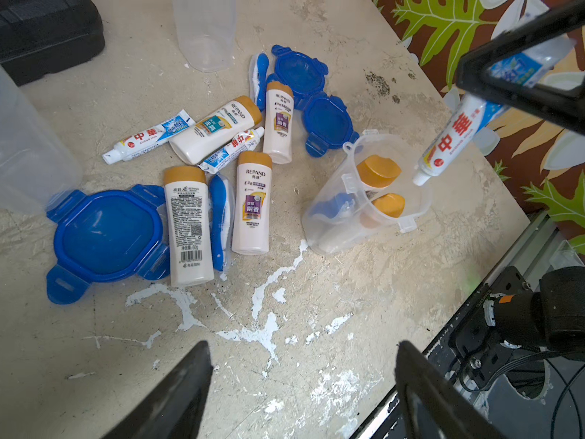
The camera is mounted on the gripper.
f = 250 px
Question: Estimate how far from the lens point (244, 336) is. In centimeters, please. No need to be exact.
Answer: 26 centimeters.

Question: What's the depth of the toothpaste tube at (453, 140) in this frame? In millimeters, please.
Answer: 153 millimeters.

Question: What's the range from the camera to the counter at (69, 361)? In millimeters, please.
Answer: 214 millimeters.

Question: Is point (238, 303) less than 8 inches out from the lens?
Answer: No.

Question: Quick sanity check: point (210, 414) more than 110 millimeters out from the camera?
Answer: Yes.

